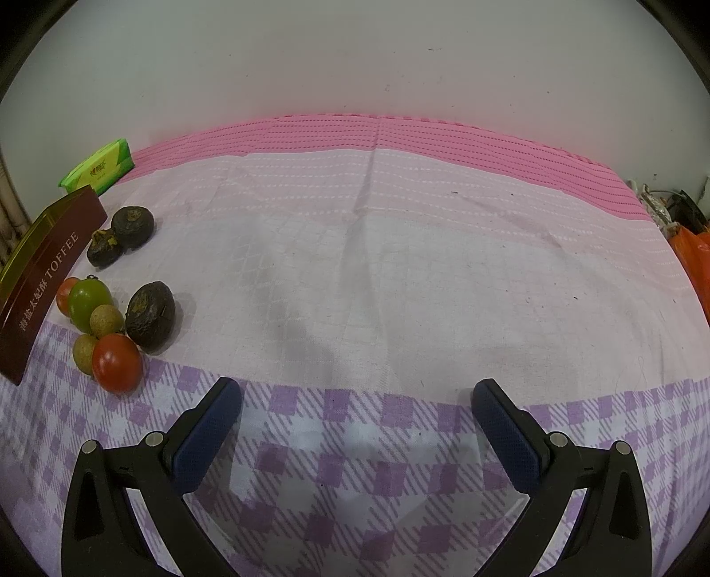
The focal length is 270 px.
Going by depth from the camera, is the point at x=420, y=169 the nearer one relative to the point at x=440, y=377? Yes or no? No
From the camera, how far is the point at x=229, y=170? (in cm) 24.2 cm
Looking at this photo, what's the depth of the point at x=250, y=301? (in cm) 14.1 cm
